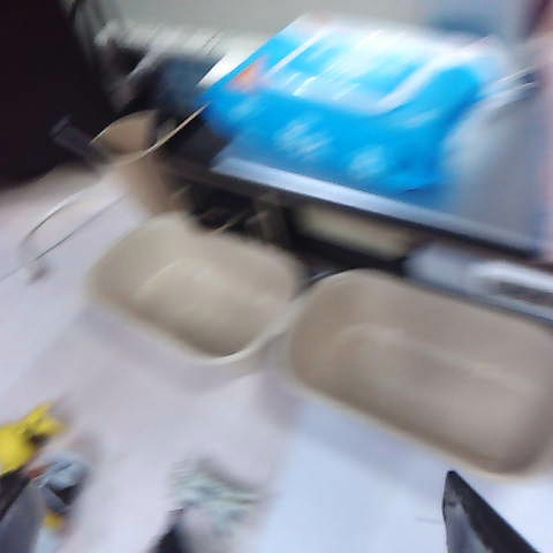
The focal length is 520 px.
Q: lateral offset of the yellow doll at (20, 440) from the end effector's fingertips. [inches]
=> 7.4 left
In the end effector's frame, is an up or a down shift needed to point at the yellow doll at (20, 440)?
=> down
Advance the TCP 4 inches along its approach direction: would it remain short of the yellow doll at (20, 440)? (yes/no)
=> Yes
